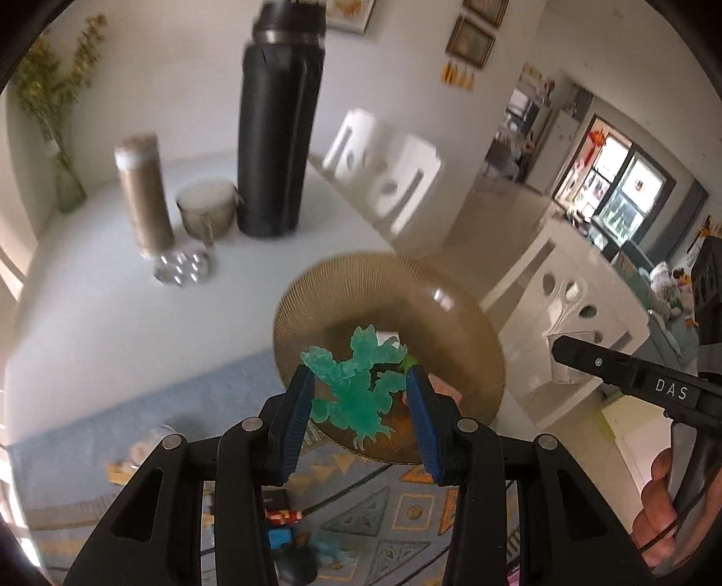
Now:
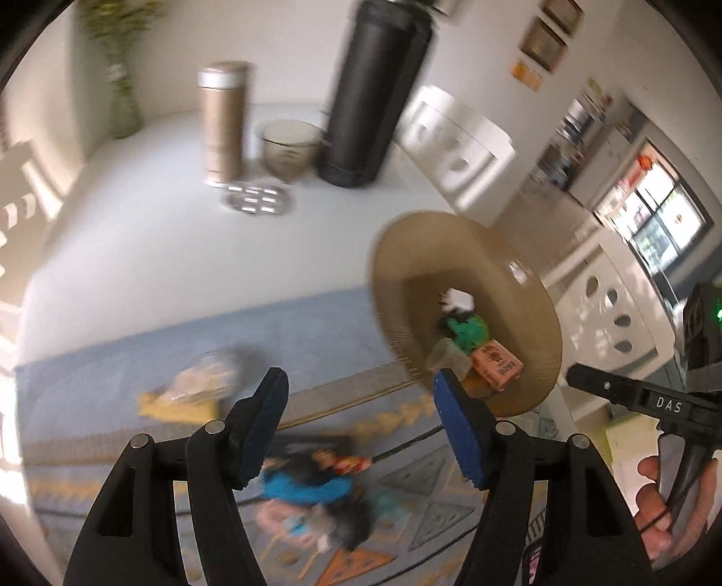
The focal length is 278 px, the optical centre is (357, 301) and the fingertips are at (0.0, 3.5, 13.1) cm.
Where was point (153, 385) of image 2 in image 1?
[115, 457]
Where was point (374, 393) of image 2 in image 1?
[304, 447]
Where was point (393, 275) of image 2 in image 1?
[313, 326]
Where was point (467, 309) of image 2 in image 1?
[393, 347]
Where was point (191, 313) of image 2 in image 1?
[136, 390]
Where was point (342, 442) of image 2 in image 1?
[277, 496]
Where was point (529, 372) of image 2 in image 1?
[469, 401]
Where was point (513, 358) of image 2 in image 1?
[450, 389]
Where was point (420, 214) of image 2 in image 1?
[329, 262]
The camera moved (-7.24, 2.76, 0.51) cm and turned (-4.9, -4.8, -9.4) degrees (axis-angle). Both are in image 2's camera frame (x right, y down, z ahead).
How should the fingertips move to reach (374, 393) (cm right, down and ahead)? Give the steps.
In image 1: (304, 447)
Lens distortion: too large to triangulate
Depth by eye ≈ 26.9 cm
Right of the camera ≈ 1.7 cm
Down from the camera ≈ 9.3 cm
From the fingertips = (right, down, depth) − fingertips = (1.7, 9.3, 26.9) − (0.0, 3.5, 13.1) = (1.7, 5.8, 13.8) cm
If I closed now, would that point be between the fingertips? no
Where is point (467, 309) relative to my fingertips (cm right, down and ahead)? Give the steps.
In image 1: (393, 347)
Lens distortion: too large to triangulate
Depth by eye ≈ 32.3 cm
Right of the camera ≈ 13.5 cm
Down from the camera ≈ 0.9 cm
From the fingertips = (right, down, depth) − fingertips = (13.5, 0.9, 32.3) − (0.0, 3.5, 13.1) = (13.5, -2.6, 19.2) cm
If I closed now, would that point be between the fingertips? no
